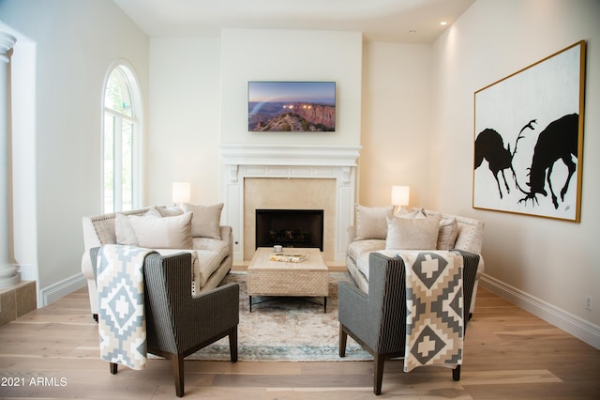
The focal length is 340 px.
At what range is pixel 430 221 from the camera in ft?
11.1

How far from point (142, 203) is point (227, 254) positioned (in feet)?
7.41

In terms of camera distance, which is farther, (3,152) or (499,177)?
(499,177)

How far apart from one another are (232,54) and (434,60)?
3257 millimetres

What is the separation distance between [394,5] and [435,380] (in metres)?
4.37

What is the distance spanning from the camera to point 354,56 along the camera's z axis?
17.1ft

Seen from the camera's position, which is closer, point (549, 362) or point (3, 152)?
point (549, 362)

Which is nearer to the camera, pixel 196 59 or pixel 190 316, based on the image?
pixel 190 316

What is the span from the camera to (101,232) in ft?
9.56

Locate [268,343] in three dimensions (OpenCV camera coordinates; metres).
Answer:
(-0.23, 1.06, 2.48)

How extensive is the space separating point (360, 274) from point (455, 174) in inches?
92.3

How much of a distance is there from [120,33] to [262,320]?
440 cm

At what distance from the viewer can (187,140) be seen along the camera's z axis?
222 inches

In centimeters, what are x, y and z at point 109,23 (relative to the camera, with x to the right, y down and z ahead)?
(-250, -232, 440)

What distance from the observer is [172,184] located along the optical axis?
5.23m

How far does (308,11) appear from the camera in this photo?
15.1 feet

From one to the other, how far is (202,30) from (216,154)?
193cm

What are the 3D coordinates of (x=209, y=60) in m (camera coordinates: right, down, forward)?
(-1.50, -2.31, 5.57)

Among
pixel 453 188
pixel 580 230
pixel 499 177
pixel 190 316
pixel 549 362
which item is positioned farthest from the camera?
pixel 453 188

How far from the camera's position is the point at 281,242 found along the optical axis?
5398mm

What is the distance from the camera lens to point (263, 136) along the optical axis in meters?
5.24

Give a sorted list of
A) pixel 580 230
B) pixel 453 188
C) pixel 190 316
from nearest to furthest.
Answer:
pixel 190 316, pixel 580 230, pixel 453 188

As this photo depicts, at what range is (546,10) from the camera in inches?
122
